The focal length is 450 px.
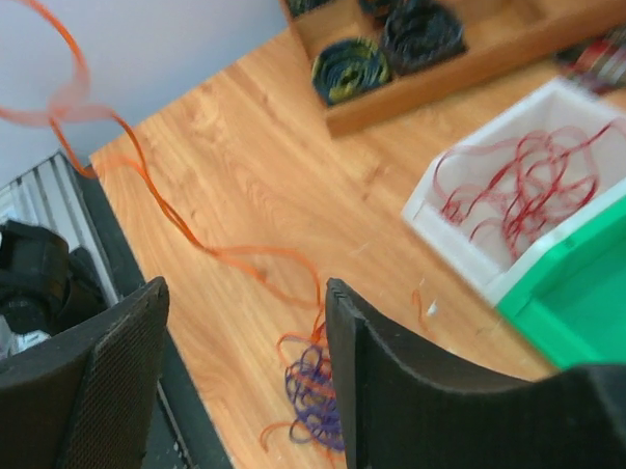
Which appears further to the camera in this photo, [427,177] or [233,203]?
[233,203]

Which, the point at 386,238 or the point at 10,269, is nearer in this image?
the point at 10,269

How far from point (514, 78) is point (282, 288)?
14.48 inches

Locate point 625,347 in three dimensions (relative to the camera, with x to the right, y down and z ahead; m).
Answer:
(0.245, 0.089, 0.378)

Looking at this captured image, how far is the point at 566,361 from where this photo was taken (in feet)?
1.142

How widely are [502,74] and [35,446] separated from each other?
60.1cm

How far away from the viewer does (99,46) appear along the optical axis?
59.2 cm

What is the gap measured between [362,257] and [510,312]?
5.72 inches

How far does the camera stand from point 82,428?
7.2 cm

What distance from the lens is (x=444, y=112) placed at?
54.1 cm

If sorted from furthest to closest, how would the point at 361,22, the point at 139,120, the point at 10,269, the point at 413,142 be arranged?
the point at 139,120 → the point at 361,22 → the point at 413,142 → the point at 10,269

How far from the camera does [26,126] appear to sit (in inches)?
23.79

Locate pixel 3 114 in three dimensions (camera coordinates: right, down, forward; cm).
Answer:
(-43.2, -16.8, 57.6)

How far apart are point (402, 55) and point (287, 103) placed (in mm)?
162

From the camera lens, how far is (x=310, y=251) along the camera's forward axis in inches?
18.91

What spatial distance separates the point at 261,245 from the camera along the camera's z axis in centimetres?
49.6

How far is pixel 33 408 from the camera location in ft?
0.183

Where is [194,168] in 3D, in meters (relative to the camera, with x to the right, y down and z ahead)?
(-0.158, -0.087, 0.579)

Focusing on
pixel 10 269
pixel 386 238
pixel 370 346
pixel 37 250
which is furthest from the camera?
pixel 386 238

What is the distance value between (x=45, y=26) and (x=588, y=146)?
0.628m

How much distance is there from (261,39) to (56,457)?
763mm

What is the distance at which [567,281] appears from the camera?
40.9cm

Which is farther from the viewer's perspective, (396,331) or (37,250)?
(37,250)
